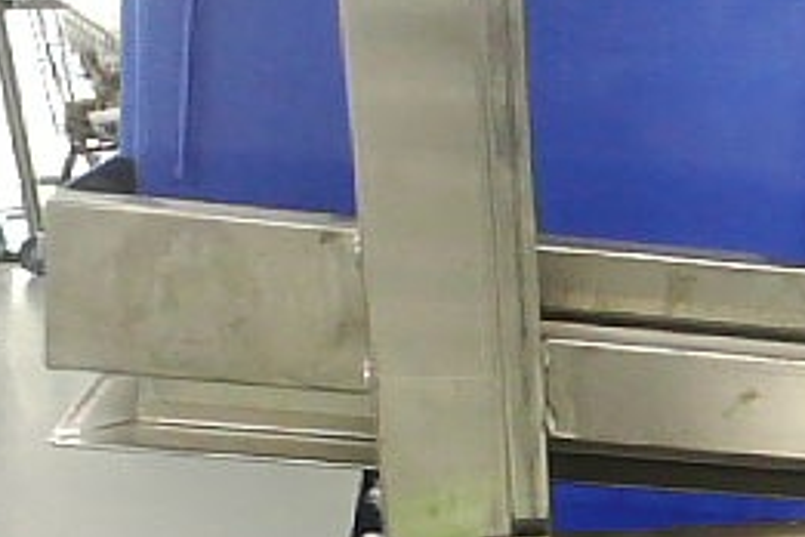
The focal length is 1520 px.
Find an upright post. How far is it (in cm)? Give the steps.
Pixel: (436, 199)
Edges: (356, 192), (532, 183)
Size in the image = sqrt((532 - 356)^2 + (192 - 183)^2) = 176 px
True size: about 6.1 cm
Depth = focal length * true size / size in the image = 1520 * 6.1 / 176 = 52.7 cm
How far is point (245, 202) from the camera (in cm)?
65.1
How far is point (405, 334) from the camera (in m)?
0.55
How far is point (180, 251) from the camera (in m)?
0.59
